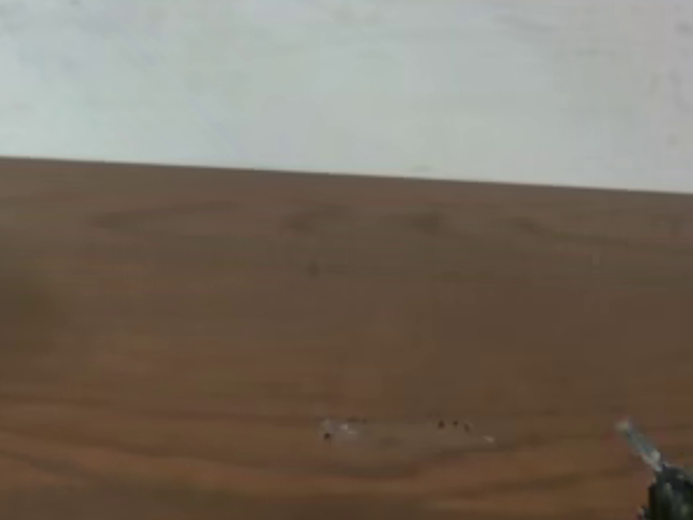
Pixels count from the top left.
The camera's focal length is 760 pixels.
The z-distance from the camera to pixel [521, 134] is 24.2 in.
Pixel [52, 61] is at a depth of 21.9 in.
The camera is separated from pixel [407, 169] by 24.4 in.
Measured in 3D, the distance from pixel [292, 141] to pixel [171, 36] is 4.8 in.
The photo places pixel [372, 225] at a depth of 21.6 in.
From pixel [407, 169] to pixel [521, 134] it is 3.6 in.
